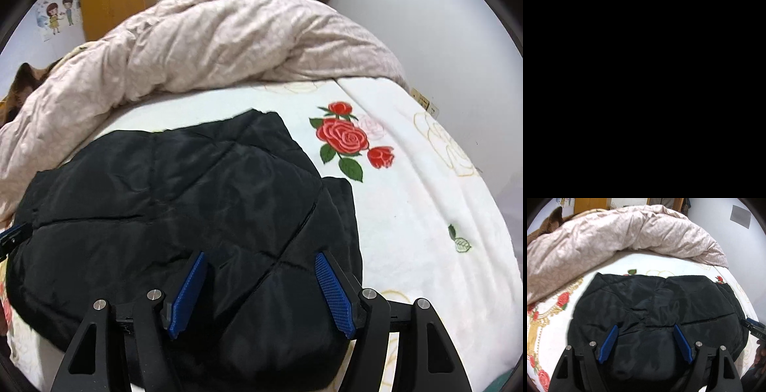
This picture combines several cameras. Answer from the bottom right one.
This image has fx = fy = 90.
As the crow flies, the crumpled pale pink duvet @ x=616, y=235 to the spot at pixel x=575, y=286 is 25.5 cm.
As the crow flies, the spot at pixel x=635, y=314 to the spot at pixel x=600, y=228 is 33.2 cm.
As the crow flies, the spot at pixel x=679, y=249 to the spot at pixel x=661, y=297 is 41.6 cm.
As the crow flies, the spot at pixel x=654, y=252 to the spot at pixel x=710, y=241 is 39.7 cm.
The crumpled pale pink duvet @ x=616, y=235 appears at a camera distance of 29.1 cm.
The camera is separated from the spot at pixel x=661, y=297 by 15.3 cm.
The spot at pixel x=575, y=286 has a depth from the camera of 26.0 cm.
The spot at pixel x=710, y=241 is at a depth of 38.5 cm.
